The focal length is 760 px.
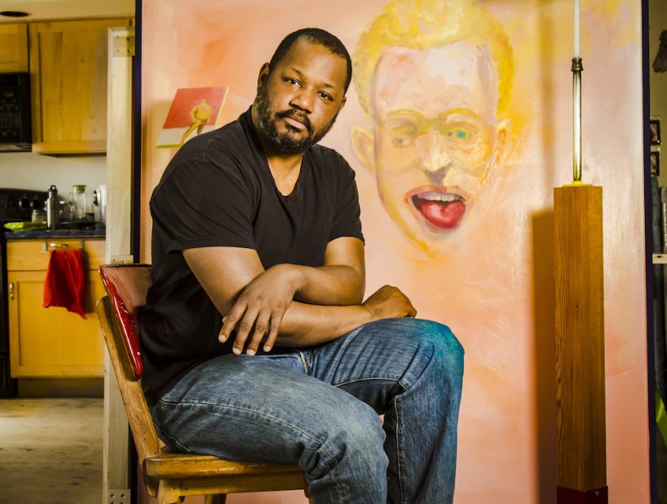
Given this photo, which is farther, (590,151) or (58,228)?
(58,228)

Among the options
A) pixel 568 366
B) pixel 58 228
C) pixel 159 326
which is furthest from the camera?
pixel 58 228

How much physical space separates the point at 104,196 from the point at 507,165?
3.34m

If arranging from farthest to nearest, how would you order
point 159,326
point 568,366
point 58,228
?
1. point 58,228
2. point 568,366
3. point 159,326

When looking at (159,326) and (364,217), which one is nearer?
(159,326)

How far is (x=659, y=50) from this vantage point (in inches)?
157

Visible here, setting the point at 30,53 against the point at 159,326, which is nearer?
the point at 159,326

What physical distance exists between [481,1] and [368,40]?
322 mm

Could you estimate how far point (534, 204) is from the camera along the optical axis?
6.74 feet

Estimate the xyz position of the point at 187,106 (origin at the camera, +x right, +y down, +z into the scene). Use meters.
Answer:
(-0.41, -0.41, 2.11)

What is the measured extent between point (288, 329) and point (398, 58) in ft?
3.49

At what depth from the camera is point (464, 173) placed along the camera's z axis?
2.06m

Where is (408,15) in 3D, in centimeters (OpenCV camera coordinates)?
(21, -65, 207)

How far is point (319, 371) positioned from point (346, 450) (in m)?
0.29

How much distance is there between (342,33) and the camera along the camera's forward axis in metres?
2.09

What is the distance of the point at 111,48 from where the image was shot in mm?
2227

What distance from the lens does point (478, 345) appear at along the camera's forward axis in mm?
2070

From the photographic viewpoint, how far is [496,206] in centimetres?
206

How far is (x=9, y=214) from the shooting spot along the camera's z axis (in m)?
4.81

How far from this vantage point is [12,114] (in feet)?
15.3

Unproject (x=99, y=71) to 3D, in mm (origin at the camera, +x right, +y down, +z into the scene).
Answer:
(-1417, -1091, 4598)

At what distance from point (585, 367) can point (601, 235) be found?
1.07 feet

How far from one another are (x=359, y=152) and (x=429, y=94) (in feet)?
0.81
